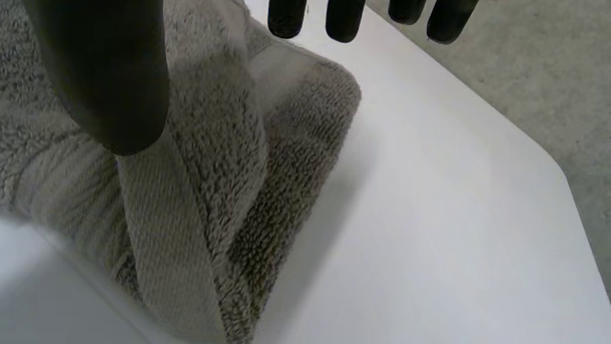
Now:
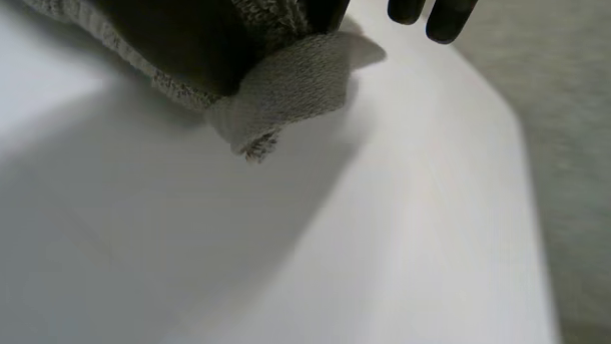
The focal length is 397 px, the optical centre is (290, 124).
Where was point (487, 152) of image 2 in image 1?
[542, 220]
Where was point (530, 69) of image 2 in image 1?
[569, 119]
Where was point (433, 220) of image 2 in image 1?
[509, 317]
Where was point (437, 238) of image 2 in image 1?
[518, 339]
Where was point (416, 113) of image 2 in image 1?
[470, 193]
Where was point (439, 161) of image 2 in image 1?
[501, 245]
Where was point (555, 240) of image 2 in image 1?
out of view
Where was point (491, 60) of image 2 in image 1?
[527, 112]
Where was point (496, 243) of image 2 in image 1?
[574, 330]
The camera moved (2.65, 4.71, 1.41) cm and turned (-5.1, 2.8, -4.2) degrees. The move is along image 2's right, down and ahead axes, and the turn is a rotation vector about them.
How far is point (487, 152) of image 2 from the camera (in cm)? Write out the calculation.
Same point in image 1: (542, 220)
Lens distortion: small
With the camera's turn undone = (542, 220) rotated by (5.1, -2.8, 4.2) degrees = (505, 198)
Parallax in y = 198 - 152 = 46 px
Pixels from centre = 198 - 124 = 74 px
Depth = (focal length × move down - pixels from centre × move ahead) / parallax = (397 × 4.71 - 74 × 1.41) / 46 = (1869.87 - 104.34) / 46 = 1765.53 / 46 = 38.4 cm
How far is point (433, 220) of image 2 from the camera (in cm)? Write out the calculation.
Same point in image 1: (509, 317)
Lens distortion: small
With the camera's turn undone = (509, 317) rotated by (5.1, -2.8, 4.2) degrees = (464, 285)
Parallax in y = 285 - 220 = 65 px
Pixels from centre = 285 - 124 = 161 px
Depth = (focal length × move down - pixels from centre × move ahead) / parallax = (397 × 4.71 - 161 × 1.41) / 65 = (1869.87 - 227.01) / 65 = 1642.86 / 65 = 25.3 cm
